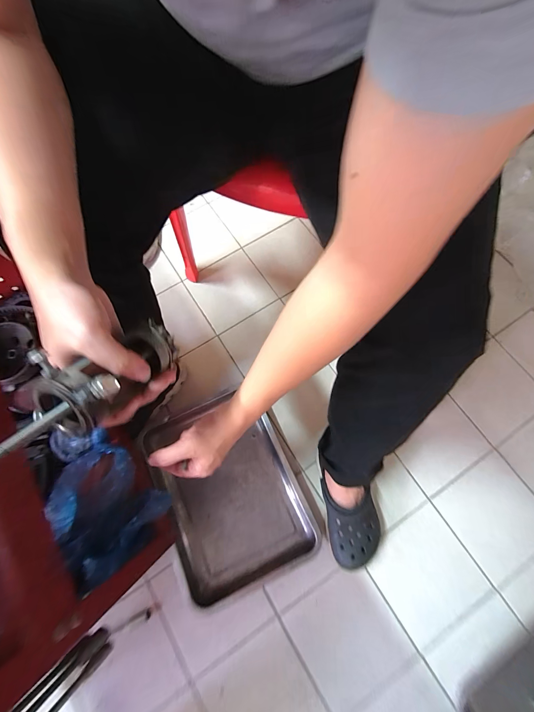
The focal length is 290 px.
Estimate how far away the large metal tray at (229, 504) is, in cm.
64.3
